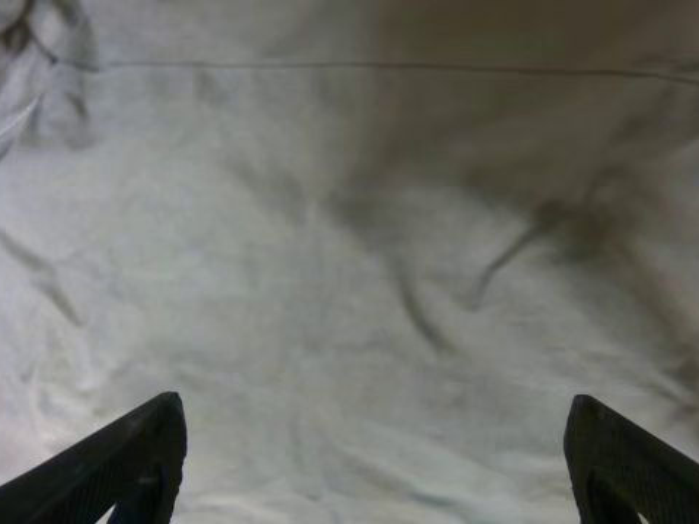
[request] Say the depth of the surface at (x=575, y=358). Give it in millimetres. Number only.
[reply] 145
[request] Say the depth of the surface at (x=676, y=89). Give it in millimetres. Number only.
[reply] 125
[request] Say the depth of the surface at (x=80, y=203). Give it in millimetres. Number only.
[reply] 199
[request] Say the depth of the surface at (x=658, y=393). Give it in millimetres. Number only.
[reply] 139
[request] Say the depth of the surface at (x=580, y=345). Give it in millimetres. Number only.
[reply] 144
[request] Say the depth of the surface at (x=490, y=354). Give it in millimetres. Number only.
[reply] 154
